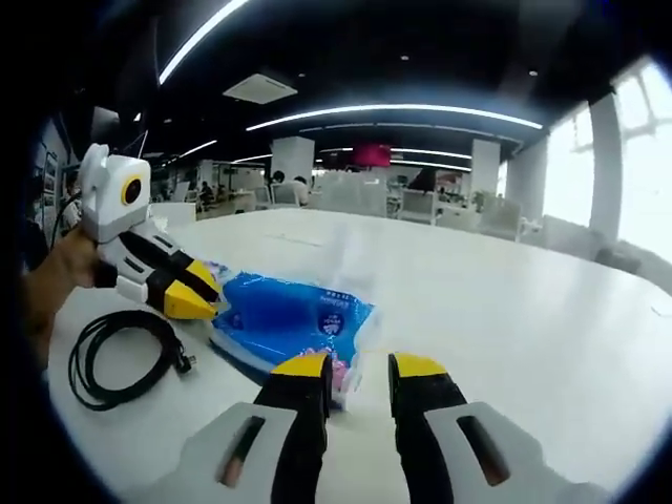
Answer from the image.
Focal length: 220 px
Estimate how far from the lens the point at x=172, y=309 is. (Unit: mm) Somewhere near 132 millimeters.
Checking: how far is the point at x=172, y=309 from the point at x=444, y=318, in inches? I get 11.0 inches.
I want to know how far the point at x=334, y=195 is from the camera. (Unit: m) About 1.535 meters from the camera.
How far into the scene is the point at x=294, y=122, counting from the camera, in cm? Maybe 438.9 centimeters.
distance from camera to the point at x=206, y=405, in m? Approximately 0.102 meters.
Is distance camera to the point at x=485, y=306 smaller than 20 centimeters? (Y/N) N
